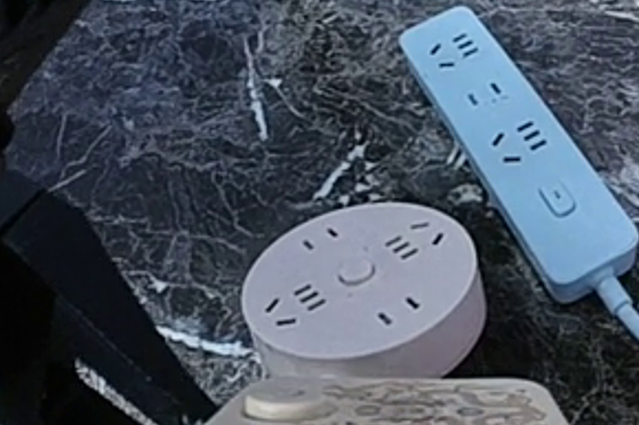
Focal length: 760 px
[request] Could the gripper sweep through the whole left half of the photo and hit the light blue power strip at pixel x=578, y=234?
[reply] no
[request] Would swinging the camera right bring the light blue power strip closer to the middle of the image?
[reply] yes
